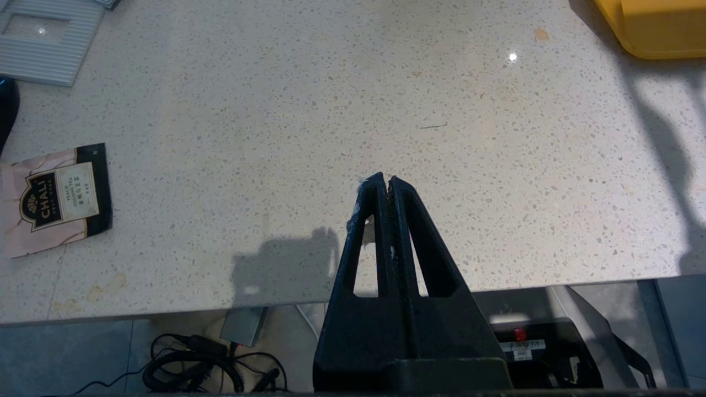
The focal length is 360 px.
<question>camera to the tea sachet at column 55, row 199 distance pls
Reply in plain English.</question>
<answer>The depth of the tea sachet at column 55, row 199 is 34 centimeters.</answer>
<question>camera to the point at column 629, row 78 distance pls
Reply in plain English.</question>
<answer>The depth of the point at column 629, row 78 is 34 centimeters.</answer>
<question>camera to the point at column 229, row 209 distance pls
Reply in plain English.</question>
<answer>The depth of the point at column 229, row 209 is 33 centimeters.</answer>
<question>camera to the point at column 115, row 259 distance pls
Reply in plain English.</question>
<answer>The depth of the point at column 115, row 259 is 32 centimeters.</answer>
